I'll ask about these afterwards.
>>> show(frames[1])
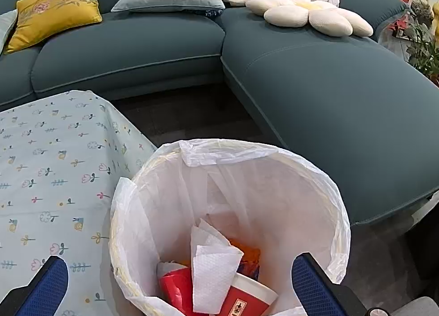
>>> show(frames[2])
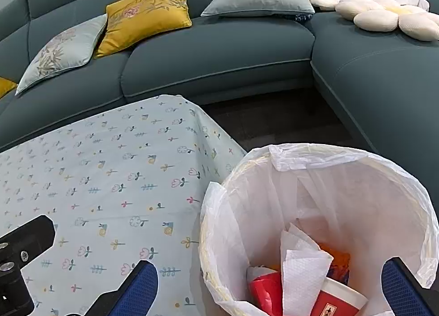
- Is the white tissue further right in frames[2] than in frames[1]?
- Yes.
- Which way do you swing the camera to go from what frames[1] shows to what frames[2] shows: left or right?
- Left.
